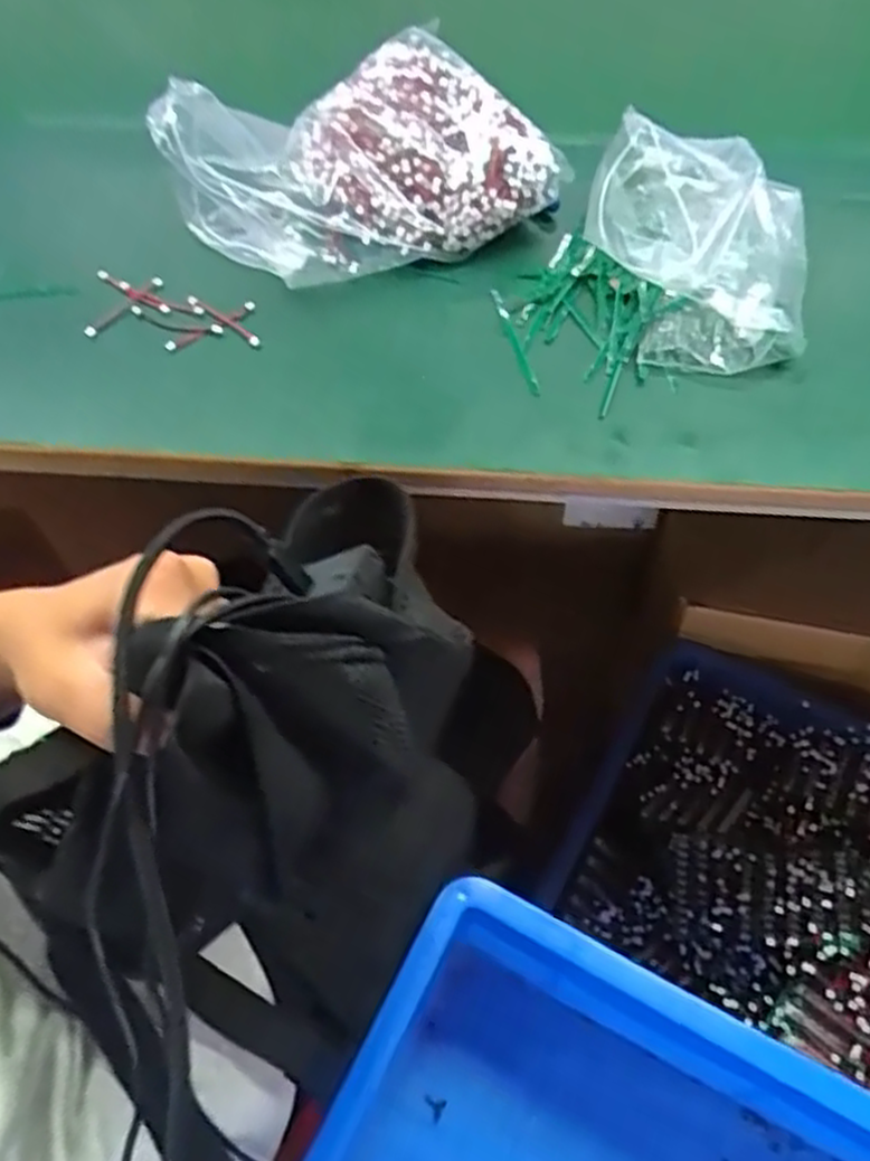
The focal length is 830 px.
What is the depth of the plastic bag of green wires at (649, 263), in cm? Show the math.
Opposite edges: (490, 292), (804, 292)
Real span ≈ 18.1 cm
Apparent span = 804 − 490 = 314 px
Distance from the camera = focal length × real span ÷ apparent span = 830 × 18.1 ÷ 314 = 47.8 cm
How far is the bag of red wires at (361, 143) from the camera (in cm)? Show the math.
Opposite edges: (183, 220), (550, 141)
Real span ≈ 23.1 cm
Apparent span = √((550 − 183)² + (220 − 141)²) = 375 px
Distance from the camera = focal length × real span ÷ apparent span = 830 × 23.1 ÷ 375 = 51.1 cm
